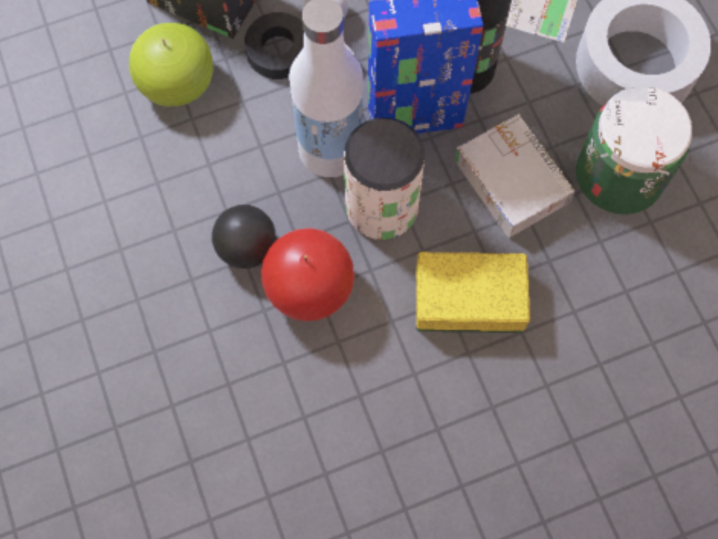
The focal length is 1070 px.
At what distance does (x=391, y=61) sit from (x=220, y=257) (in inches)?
8.90

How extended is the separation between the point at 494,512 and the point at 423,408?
102mm

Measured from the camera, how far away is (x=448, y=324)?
91.9cm

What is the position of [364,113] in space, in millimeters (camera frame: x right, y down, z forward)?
(5, -148, 1011)

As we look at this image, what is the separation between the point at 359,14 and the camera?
1046mm

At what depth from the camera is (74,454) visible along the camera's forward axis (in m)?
0.908

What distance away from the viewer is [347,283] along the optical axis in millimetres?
901

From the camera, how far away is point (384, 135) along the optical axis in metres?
0.869

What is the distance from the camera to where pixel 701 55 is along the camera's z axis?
0.976m

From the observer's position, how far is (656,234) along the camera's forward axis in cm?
97.1

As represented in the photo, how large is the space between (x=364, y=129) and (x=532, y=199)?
0.178 metres

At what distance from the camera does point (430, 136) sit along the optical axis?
1.003 metres

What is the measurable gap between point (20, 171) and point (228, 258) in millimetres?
230

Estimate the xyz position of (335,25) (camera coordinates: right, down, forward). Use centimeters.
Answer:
(-1.7, -18.0, 77.7)

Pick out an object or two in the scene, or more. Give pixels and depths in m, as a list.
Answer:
- ball (243, 235): 0.912 m
- can (382, 177): 0.857 m
